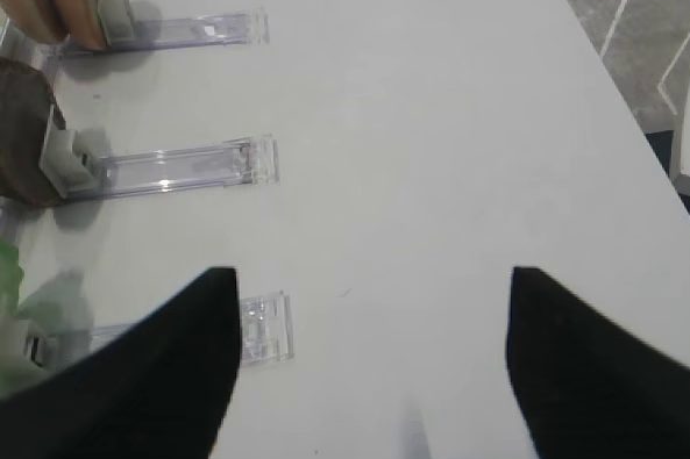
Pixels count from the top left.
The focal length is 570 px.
Q1. How far are the fingers' ends from the patties at (25, 130)? Tell me briefly.
A1. The straight-line distance between the gripper tips and the patties at (25, 130) is 30.6 centimeters.

